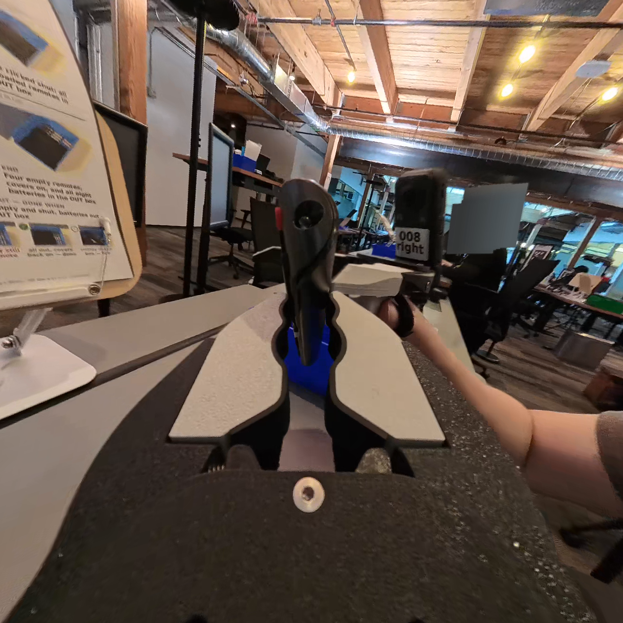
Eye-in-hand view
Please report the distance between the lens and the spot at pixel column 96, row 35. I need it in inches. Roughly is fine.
123 in
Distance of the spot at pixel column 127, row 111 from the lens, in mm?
2253 mm
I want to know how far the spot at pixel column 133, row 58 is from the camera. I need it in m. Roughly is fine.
2.15 m
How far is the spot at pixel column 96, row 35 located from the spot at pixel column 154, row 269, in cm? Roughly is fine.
295 cm
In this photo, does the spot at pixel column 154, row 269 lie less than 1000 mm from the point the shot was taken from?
no
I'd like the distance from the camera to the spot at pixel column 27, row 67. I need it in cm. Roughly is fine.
26 cm
